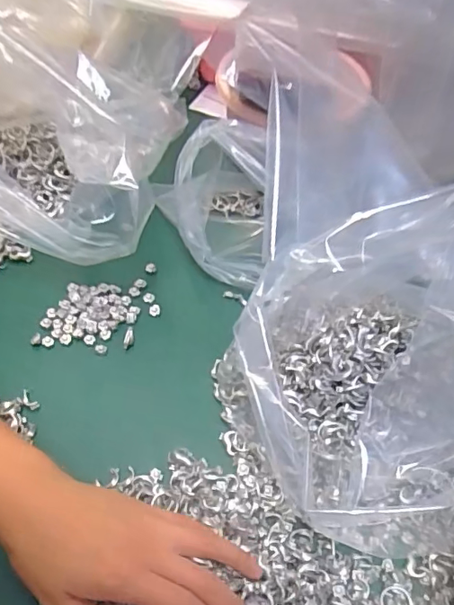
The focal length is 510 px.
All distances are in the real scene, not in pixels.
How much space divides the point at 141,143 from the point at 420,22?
0.981 feet

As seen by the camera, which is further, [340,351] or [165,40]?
[165,40]

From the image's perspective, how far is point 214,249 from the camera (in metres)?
0.509

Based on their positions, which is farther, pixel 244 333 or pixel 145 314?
pixel 145 314

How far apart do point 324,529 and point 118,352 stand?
0.222m

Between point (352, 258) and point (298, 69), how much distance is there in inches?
7.26

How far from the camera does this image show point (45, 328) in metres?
0.440

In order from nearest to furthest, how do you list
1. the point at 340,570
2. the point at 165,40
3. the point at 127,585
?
the point at 127,585 → the point at 340,570 → the point at 165,40

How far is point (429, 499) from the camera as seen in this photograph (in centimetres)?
35.7

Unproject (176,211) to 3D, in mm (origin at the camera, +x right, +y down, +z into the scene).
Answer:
(-47, -75, 488)

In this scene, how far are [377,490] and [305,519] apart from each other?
0.056m

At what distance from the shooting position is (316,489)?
35.9 cm

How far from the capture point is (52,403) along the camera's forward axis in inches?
15.68

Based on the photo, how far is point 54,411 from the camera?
0.393 meters

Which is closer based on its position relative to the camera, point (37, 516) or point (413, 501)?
point (37, 516)

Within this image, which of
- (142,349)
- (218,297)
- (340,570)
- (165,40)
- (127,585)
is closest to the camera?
(127,585)

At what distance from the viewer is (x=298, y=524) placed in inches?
13.47

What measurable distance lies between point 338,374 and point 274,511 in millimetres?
107

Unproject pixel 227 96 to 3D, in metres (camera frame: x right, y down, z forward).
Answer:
(-0.003, -0.185, 0.545)

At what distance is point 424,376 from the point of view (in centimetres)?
38.6

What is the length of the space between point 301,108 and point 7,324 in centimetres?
30.4

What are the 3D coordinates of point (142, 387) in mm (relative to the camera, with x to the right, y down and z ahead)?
(-71, 74, 418)

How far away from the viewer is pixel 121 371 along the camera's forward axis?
0.426 meters
